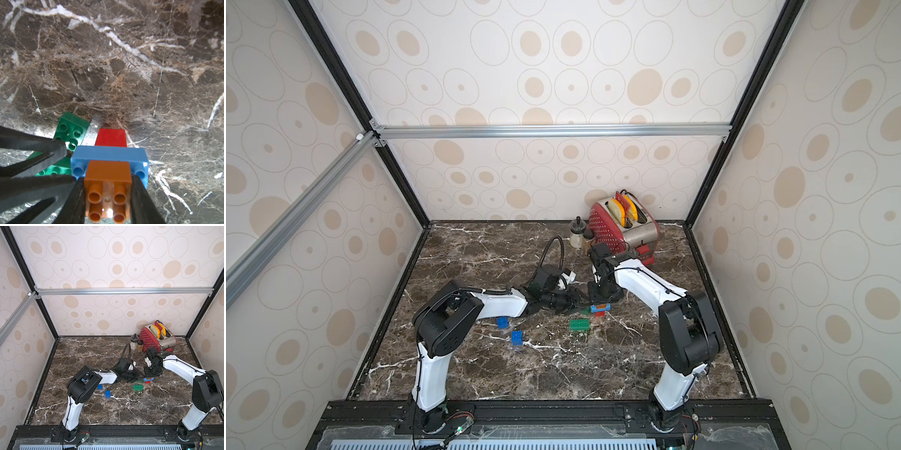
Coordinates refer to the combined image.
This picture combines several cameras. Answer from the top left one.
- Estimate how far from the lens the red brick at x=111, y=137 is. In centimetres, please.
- ~13.9 centimetres
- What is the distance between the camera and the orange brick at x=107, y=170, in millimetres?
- ~91 millimetres
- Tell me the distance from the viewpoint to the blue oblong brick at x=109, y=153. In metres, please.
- ~0.109 metres
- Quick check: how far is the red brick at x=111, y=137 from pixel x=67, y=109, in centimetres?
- ~6.2 centimetres
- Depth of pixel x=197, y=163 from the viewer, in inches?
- ~6.5 inches
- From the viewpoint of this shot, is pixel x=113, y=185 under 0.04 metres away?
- No
